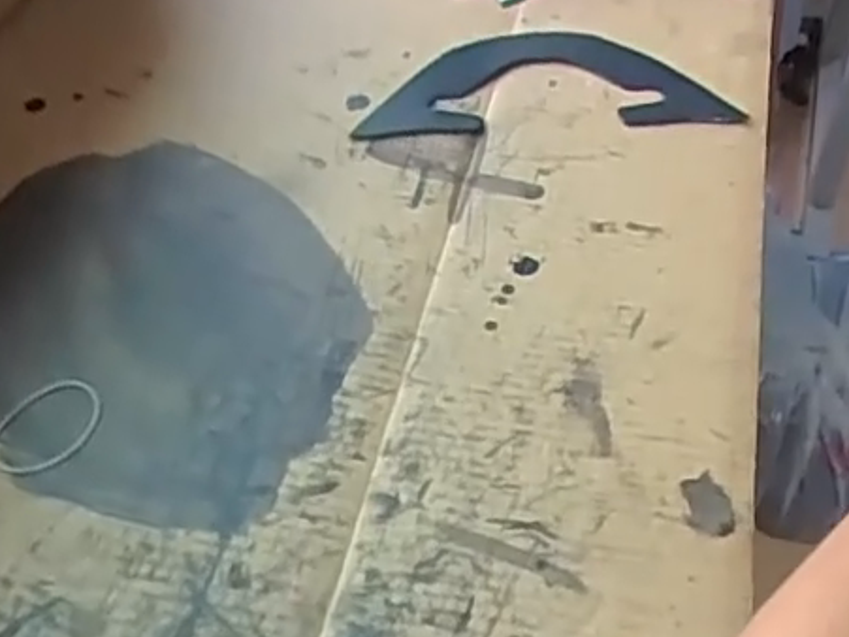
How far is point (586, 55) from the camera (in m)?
0.78
